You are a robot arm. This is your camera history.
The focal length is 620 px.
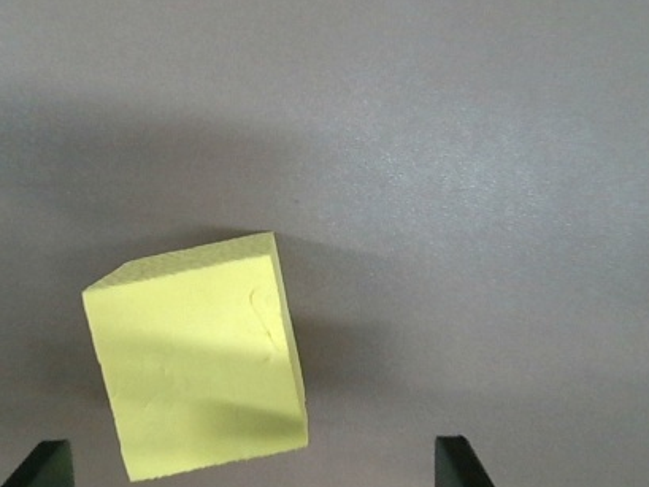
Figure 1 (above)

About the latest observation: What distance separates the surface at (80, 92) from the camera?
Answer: 234 mm
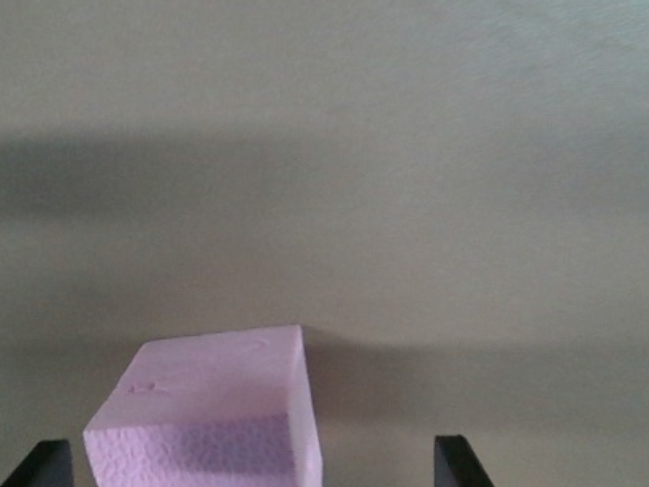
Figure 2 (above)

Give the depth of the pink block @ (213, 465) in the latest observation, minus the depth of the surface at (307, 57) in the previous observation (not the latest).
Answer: -66 mm
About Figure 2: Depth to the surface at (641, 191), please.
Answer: 215 mm
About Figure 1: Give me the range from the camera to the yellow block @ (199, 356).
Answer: 188 mm
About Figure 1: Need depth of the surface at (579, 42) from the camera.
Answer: 244 mm
